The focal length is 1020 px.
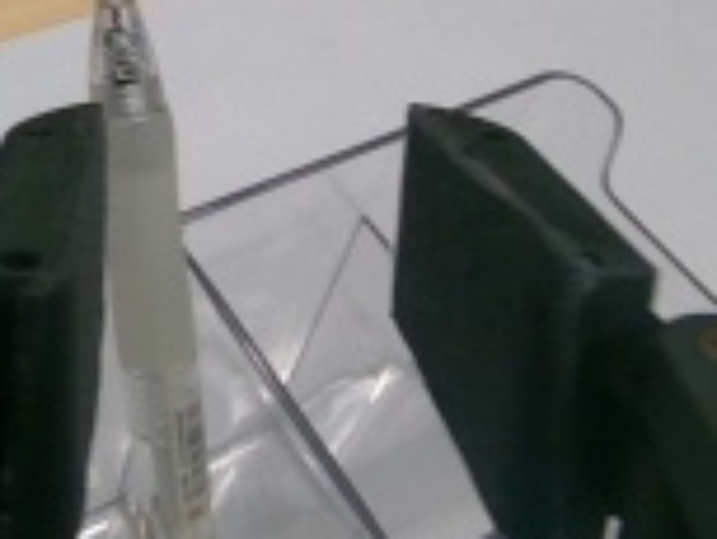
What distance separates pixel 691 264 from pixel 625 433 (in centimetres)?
24.5

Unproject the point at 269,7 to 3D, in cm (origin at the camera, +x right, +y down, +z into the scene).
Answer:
(-3.0, -8.8, 33.8)

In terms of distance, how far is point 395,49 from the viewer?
0.34 meters

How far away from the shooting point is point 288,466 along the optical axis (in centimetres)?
24.1

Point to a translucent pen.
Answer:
(147, 396)

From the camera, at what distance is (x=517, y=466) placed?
0.09 m

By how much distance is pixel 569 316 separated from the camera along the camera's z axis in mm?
84

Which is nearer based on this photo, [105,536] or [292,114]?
[105,536]

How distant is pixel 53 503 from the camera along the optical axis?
8.0cm

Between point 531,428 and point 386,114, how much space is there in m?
0.24

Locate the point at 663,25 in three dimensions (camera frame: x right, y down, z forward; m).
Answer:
(0.108, -0.089, 0.386)

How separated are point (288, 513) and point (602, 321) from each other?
164mm

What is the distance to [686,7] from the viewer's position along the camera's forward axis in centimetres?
39.6

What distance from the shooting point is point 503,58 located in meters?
0.35

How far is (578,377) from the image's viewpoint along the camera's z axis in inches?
3.38

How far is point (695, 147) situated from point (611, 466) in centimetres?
28.2
